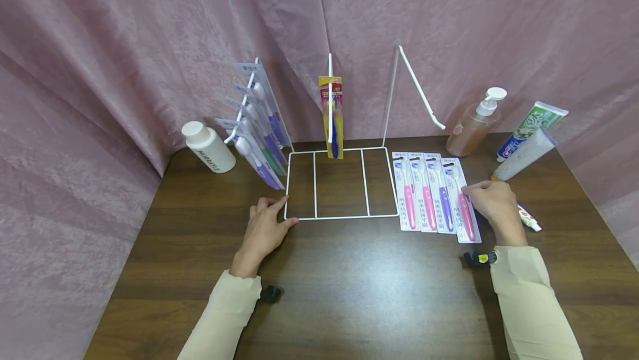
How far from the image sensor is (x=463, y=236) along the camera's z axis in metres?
0.488

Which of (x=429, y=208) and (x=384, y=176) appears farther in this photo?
(x=384, y=176)

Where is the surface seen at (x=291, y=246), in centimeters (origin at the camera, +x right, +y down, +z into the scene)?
(-6.8, 16.2, 52.2)

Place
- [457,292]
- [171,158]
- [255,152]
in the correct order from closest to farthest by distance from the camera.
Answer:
[255,152] < [457,292] < [171,158]

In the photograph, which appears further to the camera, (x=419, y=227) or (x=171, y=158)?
(x=171, y=158)

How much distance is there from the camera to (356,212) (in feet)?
1.778

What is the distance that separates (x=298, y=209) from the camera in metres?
0.559

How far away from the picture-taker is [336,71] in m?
0.456

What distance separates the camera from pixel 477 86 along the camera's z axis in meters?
0.487

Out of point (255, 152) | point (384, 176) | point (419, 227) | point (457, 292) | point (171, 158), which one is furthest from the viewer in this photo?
point (171, 158)

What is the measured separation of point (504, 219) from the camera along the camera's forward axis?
1.303 feet

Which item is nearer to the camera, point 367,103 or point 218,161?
point 367,103

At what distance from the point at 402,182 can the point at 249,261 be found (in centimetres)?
38.0

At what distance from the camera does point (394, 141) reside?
64.6 centimetres

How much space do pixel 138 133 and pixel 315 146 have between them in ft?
1.325

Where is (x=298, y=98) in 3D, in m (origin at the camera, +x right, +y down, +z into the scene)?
(-0.052, -0.191, 0.520)

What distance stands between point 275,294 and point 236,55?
48.4cm

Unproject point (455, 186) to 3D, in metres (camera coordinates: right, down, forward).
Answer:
(0.300, 0.019, 0.543)

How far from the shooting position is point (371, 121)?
590 mm

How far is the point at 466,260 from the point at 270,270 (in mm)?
383

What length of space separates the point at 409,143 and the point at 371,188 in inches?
7.46

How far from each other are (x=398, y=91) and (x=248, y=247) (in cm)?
45.2

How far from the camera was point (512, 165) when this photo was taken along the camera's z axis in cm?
48.9
